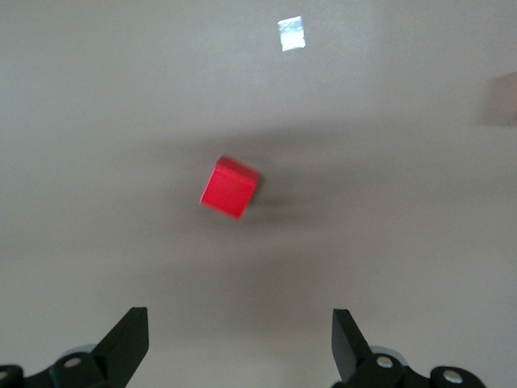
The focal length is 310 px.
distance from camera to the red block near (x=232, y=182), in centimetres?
approximately 33.5 centimetres
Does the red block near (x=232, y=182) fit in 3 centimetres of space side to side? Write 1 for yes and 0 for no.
0
